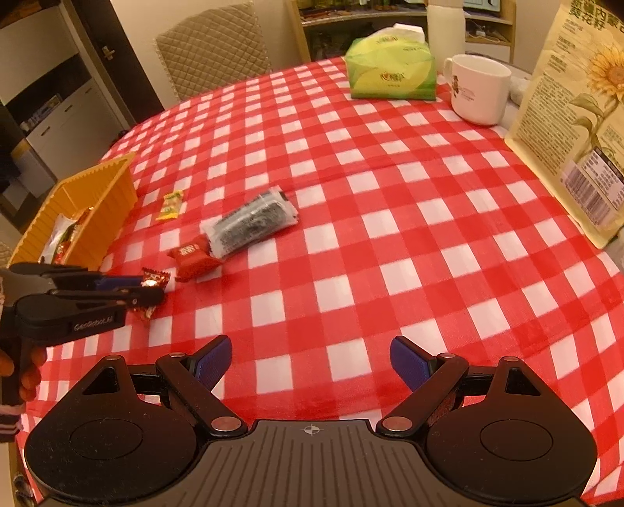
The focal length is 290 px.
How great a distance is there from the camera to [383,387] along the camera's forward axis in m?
0.18

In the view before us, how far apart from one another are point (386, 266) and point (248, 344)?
12.6cm

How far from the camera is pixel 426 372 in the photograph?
0.09 m

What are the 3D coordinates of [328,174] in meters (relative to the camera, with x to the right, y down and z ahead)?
(0.018, -0.102, 0.301)

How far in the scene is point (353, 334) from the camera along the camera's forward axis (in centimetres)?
20.6

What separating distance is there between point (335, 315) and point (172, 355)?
144mm

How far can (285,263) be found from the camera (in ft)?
0.83

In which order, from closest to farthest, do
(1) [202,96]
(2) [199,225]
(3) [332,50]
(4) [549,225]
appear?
(4) [549,225]
(2) [199,225]
(1) [202,96]
(3) [332,50]

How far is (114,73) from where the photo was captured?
199.8 cm

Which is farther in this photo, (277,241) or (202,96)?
(202,96)

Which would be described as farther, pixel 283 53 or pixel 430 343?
pixel 283 53

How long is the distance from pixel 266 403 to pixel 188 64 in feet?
4.08

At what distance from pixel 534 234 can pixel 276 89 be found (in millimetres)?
496

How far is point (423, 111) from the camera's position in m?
0.34

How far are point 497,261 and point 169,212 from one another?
1.160 feet

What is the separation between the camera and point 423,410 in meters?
0.06

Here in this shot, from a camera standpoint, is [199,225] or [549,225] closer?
[549,225]

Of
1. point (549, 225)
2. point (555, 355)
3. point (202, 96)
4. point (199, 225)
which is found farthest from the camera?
point (202, 96)

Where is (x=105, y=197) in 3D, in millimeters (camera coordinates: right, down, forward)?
(-255, -88, 286)

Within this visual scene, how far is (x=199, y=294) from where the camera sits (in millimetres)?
254

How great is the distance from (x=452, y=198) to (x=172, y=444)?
284 millimetres

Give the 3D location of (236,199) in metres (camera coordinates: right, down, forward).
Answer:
(-0.083, -0.077, 0.307)

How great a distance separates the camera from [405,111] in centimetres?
34.8
